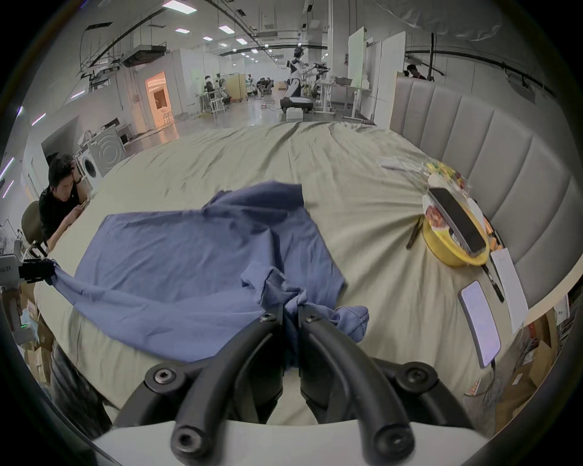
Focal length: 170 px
The depth of the point at (x=161, y=187) is 421 mm.
From the lens, the point at (x=400, y=198) is about 361 mm away.
Comparing the point at (x=228, y=216) with the point at (x=174, y=185), the object at greater depth is the point at (x=174, y=185).
Looking through the camera, the point at (x=348, y=238) is about 287 mm away.
Of the pair the point at (x=252, y=257) and the point at (x=182, y=152), the one farther out is the point at (x=182, y=152).
The 3D distance between the point at (x=348, y=238) and the point at (x=228, y=216) comes to 212 mm.
